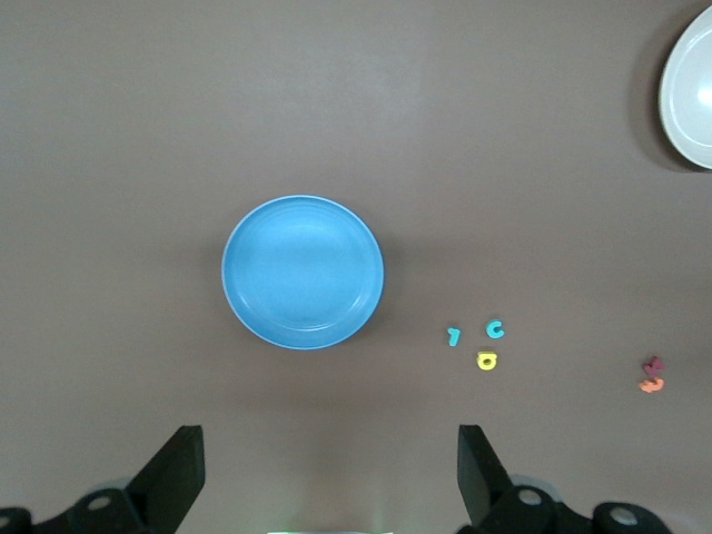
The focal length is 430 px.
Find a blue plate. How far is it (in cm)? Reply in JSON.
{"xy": [303, 261], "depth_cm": 54.9}
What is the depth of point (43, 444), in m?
0.60
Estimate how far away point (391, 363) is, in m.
0.59
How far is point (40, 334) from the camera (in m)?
0.56
